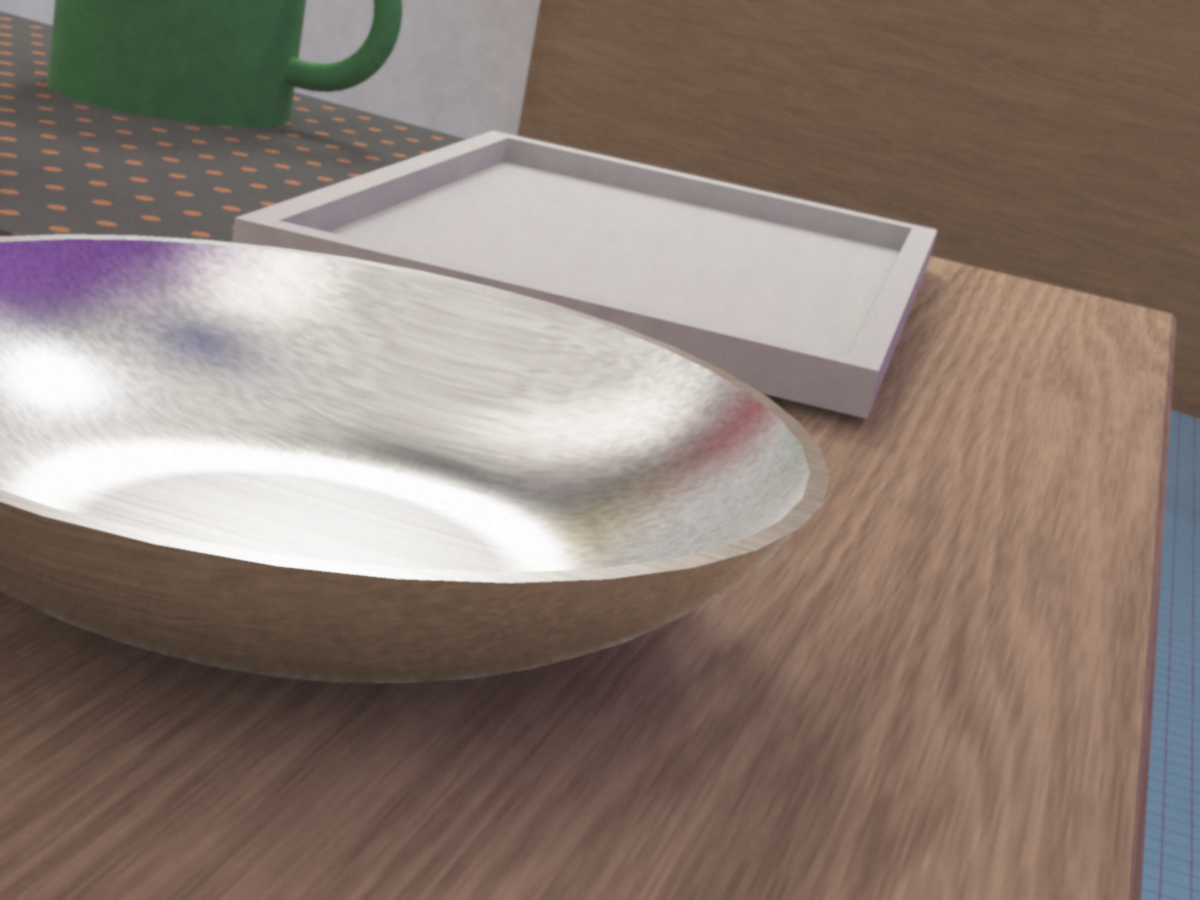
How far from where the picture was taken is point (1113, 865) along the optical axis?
0.809ft

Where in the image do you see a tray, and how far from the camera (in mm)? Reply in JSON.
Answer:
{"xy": [637, 256], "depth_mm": 538}

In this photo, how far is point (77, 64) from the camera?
0.62m

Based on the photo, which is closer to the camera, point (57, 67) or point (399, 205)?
point (399, 205)

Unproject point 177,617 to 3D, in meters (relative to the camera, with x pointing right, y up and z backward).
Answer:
(-0.049, -0.019, -0.216)

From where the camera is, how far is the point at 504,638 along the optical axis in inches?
8.84

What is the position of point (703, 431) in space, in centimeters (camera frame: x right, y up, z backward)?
(1.7, 0.3, -31.4)

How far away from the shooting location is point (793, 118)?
440.7 cm

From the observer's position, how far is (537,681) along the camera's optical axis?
0.27 metres

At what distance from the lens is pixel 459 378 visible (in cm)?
34.1

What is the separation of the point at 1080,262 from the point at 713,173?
38.04 inches

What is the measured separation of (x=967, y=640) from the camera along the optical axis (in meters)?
0.31

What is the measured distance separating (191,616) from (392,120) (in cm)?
51.7

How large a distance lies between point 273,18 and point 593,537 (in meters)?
0.38

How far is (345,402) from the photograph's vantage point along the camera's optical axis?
337 mm

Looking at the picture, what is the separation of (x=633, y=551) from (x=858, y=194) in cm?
412.4

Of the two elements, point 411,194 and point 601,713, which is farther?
point 411,194
